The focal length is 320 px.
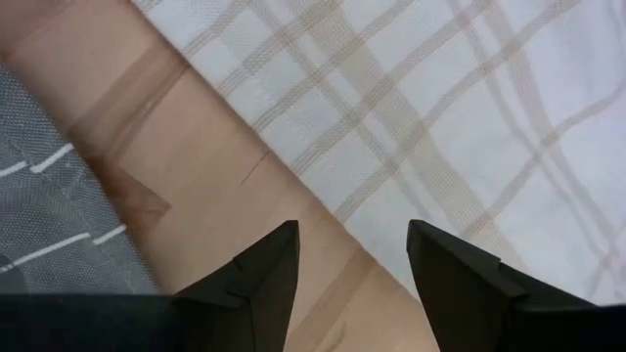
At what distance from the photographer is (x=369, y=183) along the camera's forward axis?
147mm

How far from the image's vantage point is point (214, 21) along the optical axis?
123 millimetres

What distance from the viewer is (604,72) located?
18.0 centimetres

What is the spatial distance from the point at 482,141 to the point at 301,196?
0.10m

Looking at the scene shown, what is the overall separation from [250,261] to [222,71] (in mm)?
83

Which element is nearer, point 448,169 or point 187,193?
point 187,193

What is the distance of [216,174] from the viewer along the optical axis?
125mm

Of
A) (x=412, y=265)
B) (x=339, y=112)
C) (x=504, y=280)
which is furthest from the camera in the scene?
(x=339, y=112)

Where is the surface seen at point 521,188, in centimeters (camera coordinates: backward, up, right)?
(-17.6, -0.5, 11.5)

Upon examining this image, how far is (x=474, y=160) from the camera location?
6.54 inches

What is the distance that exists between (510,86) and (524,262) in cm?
9.7

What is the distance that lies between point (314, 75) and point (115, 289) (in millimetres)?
113

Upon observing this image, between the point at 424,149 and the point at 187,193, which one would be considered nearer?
the point at 187,193

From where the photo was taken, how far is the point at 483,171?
168mm

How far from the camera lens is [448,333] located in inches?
3.01

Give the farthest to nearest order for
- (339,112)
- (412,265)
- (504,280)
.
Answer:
(339,112) → (412,265) → (504,280)

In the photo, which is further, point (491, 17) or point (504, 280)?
point (491, 17)

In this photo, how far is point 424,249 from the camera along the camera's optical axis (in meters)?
0.09

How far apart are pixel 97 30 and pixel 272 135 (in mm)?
72

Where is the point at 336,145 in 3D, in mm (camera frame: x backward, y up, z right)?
(-142, 15, 9)

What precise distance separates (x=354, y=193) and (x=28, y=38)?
131 millimetres

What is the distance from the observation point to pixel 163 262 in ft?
0.39

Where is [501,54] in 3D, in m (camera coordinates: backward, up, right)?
(-0.164, 0.065, 0.097)
